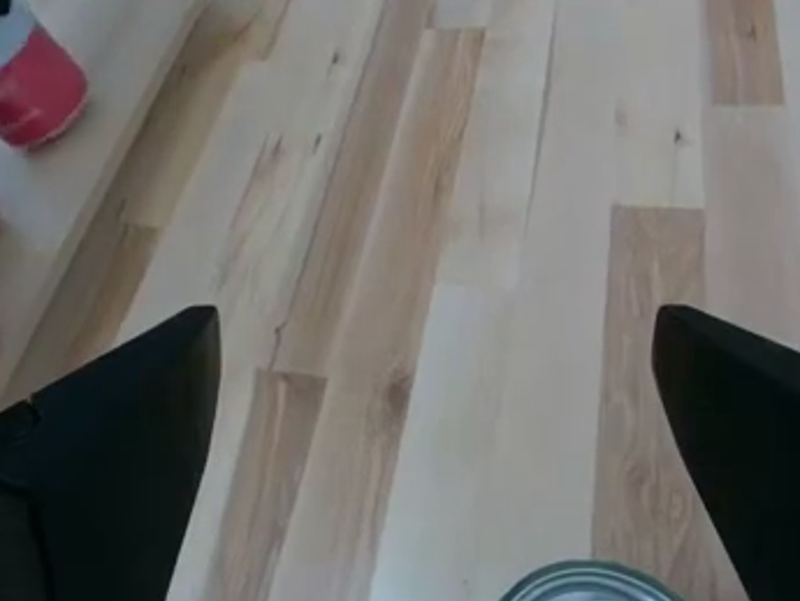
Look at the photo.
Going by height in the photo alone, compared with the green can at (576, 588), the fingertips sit higher.
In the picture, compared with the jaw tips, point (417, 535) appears lower.
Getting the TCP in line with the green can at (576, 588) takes 1.7 inches to the right and 4.0 inches down.
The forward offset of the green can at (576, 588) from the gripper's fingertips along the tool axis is 2.0 inches.
